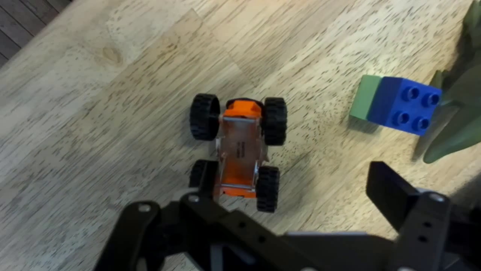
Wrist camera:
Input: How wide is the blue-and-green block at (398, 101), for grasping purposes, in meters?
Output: It's about 0.031 m across.
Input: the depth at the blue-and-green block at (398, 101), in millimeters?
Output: Estimated at 172 mm.
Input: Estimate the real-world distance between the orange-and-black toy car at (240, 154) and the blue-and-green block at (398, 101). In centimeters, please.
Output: ~10.4 cm
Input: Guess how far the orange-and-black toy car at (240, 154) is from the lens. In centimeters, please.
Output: The camera is 16.5 cm from the orange-and-black toy car at (240, 154).
